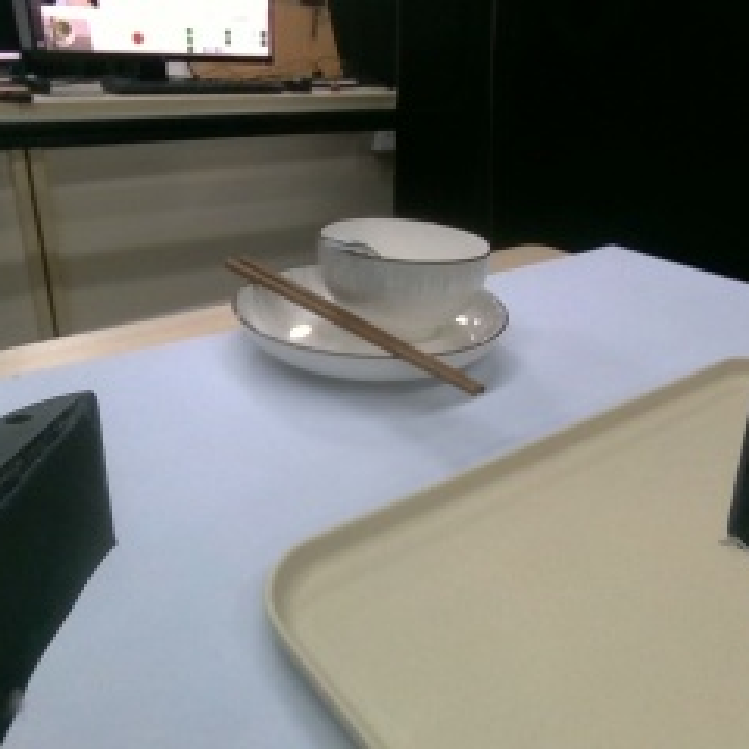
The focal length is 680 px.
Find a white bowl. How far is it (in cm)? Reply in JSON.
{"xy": [401, 266], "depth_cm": 40.0}
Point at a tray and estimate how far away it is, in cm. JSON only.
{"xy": [538, 610], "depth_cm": 24.8}
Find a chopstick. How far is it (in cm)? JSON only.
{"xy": [429, 366], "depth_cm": 36.6}
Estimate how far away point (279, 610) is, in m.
0.235
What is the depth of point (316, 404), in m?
0.391
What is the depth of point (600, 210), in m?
1.247
